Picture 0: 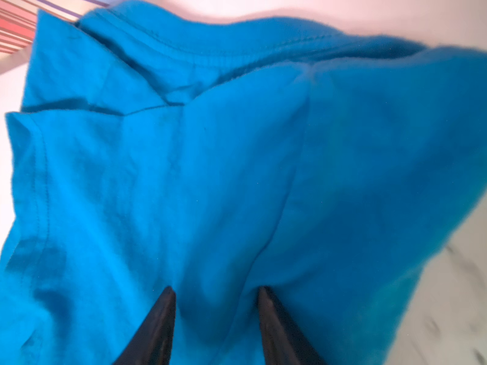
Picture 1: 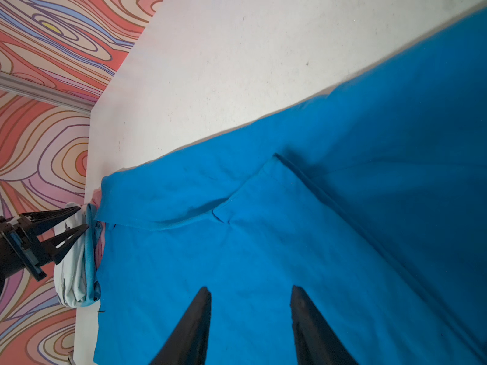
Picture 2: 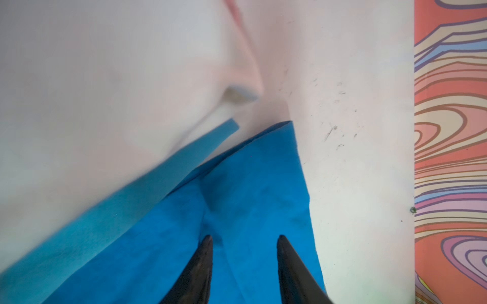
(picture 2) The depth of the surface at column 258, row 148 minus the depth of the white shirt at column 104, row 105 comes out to 9 cm.
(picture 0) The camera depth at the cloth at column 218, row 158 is 10 cm.
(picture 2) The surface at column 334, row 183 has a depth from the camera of 21 cm.
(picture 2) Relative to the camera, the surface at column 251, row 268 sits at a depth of 16 cm.
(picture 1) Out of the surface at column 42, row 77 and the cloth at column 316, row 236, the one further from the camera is the surface at column 42, row 77.
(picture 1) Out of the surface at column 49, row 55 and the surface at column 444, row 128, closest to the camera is the surface at column 444, row 128.
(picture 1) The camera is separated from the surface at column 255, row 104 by 20 cm.
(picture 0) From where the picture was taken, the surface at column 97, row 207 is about 11 cm away.
